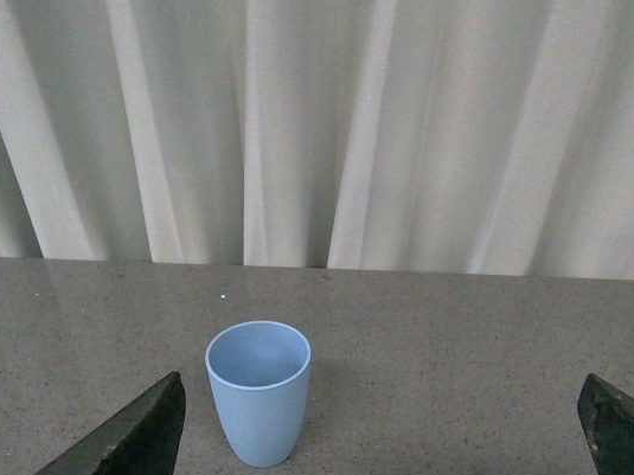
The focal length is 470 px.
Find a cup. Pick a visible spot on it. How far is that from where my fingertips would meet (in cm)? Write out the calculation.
Where the fingertips would meet: pixel (375, 390), depth ≈ 10.2 cm
Cup: pixel (256, 360), depth ≈ 40.2 cm
Forward = object depth - fingertip depth = 40.2 - 10.2 = 30.0 cm
Right of the fingertips ≈ -7.4 cm
Down from the fingertips ≈ 3.8 cm
Total distance = sqrt(forward^2 + right^2 + down^2) = sqrt(30.0^2 + (-7.4)^2 + 3.8^2) = 31.1 cm
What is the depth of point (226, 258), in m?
0.706
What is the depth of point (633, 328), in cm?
58.0
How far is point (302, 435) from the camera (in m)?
0.420
